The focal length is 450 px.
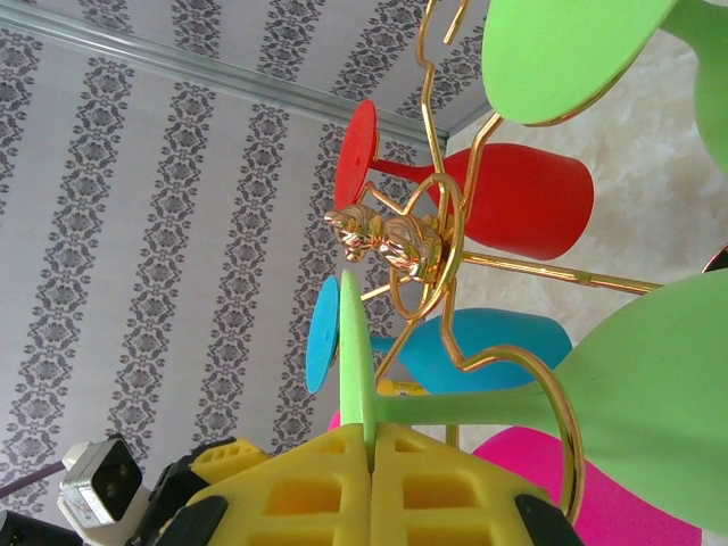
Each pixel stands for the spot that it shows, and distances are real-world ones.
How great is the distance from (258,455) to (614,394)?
285 millimetres

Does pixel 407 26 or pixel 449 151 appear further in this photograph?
pixel 449 151

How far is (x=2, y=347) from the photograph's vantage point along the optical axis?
68.1cm

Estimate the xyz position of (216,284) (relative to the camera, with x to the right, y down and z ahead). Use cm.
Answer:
(-26.1, 1.3, 78.9)

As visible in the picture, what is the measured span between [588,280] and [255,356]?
2.291 feet

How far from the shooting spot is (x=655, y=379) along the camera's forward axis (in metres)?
0.112

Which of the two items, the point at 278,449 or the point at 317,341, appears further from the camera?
the point at 278,449

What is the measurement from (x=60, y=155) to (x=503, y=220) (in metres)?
0.733

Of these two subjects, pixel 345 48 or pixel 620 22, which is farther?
pixel 345 48

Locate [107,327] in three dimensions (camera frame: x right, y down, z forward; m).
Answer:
(-0.422, 0.081, 0.729)

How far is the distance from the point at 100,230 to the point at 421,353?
654mm

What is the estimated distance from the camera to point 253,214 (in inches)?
32.13

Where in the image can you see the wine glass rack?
(393, 239)

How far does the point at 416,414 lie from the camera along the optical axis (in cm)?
11.7

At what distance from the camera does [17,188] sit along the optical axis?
697 millimetres

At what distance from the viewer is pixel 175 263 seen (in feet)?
2.521

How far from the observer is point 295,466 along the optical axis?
0.072 metres

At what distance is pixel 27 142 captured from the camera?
0.703 metres
